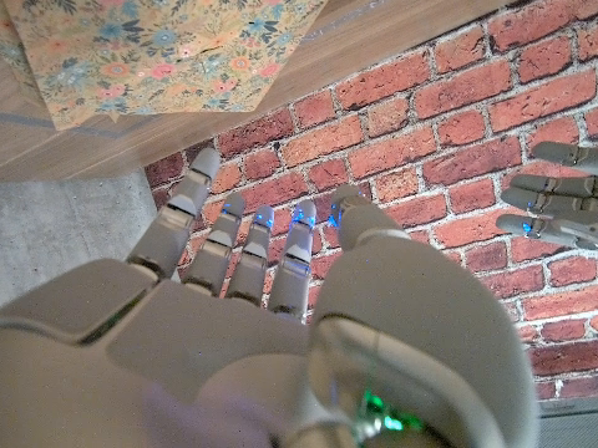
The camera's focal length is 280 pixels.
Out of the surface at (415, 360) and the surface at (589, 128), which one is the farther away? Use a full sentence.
In terms of distance to the camera, between the surface at (415, 360) and the surface at (589, 128) the larger belongs to the surface at (589, 128).

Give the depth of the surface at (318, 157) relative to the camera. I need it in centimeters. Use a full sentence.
The surface at (318, 157) is at a depth of 66.6 cm.

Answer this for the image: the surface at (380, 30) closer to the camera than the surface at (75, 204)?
yes

